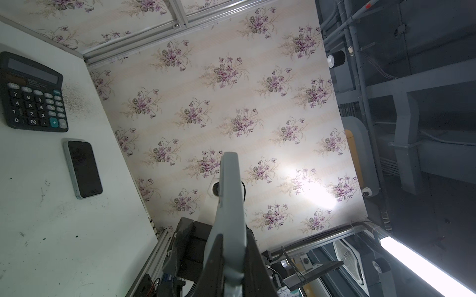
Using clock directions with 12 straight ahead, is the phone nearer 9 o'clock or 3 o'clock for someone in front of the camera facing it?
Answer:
3 o'clock
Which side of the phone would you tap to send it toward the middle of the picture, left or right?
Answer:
Left
